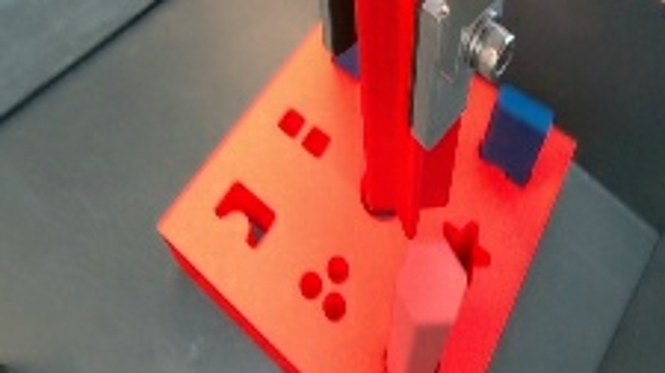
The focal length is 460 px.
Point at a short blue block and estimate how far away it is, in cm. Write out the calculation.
Location: (518, 125)
Opposite edges: (489, 124), (538, 145)
Size in pixels = √((538 − 489)² + (145 − 124)²) = 53 px
Actual size ≈ 3.6 cm
Distance from the camera = focal length × actual size ÷ size in pixels = 460 × 3.6 ÷ 53 = 31.2 cm
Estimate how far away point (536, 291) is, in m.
0.368
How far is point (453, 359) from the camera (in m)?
0.295
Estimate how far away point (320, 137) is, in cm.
37.3
